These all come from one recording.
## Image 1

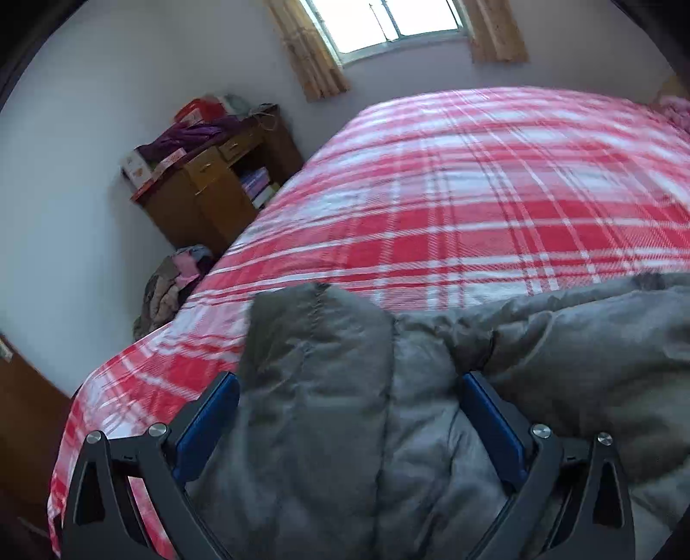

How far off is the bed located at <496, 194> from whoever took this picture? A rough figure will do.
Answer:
About 8 in.
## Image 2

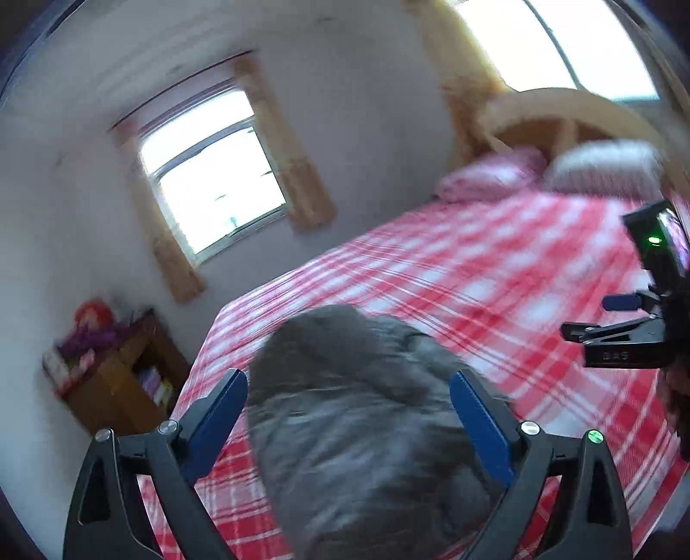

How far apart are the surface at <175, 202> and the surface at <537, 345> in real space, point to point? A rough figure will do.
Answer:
About 102 in.
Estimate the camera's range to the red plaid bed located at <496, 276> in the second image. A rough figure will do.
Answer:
About 19 in.
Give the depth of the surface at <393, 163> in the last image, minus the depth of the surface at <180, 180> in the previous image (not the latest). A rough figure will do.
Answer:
50 in.
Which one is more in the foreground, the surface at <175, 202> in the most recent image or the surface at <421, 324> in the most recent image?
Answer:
The surface at <421, 324> in the most recent image.
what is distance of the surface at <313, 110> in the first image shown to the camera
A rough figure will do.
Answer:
About 64 in.
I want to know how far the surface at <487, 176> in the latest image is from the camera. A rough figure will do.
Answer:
About 41 in.
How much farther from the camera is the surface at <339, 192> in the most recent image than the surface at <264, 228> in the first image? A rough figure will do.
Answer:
75 in.
